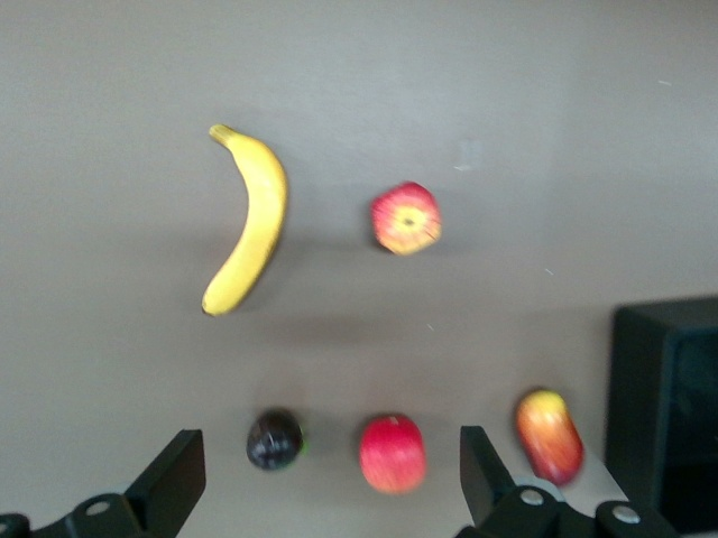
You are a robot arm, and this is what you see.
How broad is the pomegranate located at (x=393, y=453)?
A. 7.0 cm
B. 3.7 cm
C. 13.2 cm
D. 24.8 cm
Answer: A
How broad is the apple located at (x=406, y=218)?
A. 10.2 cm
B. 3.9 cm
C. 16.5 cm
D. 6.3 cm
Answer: D
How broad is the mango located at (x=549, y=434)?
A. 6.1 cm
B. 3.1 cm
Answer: A
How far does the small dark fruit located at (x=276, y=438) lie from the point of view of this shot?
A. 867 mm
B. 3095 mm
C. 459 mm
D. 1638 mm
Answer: C
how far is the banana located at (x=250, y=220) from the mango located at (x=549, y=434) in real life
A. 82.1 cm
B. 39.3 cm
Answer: B
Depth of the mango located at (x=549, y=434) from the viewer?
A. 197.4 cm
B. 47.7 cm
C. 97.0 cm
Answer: B
